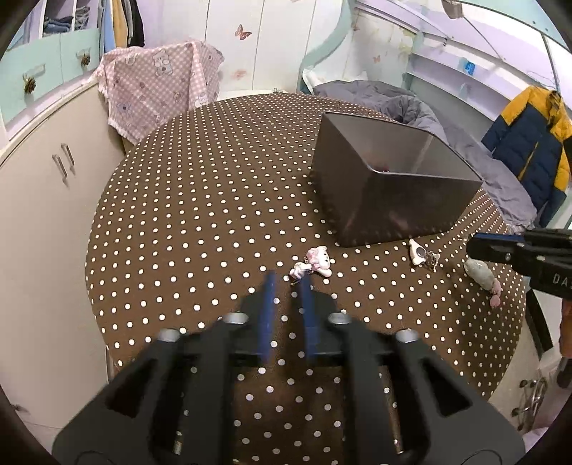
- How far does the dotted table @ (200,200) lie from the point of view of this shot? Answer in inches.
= 6.8
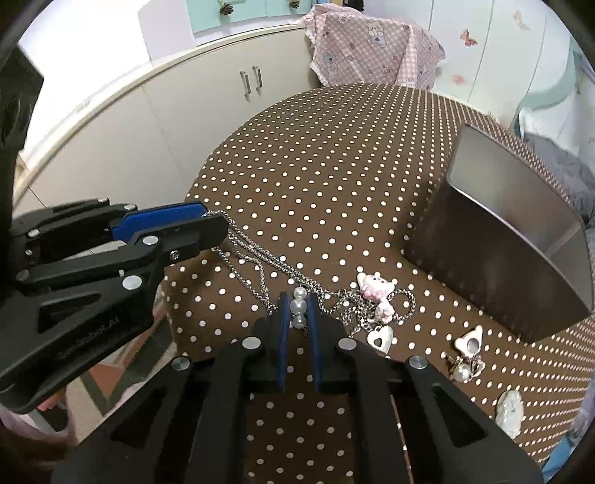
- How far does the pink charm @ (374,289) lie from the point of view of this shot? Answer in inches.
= 4.9
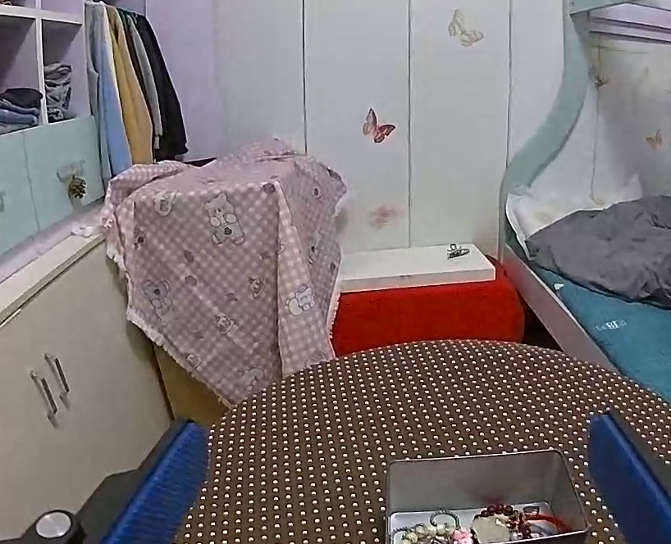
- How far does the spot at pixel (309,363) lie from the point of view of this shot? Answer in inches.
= 49.0
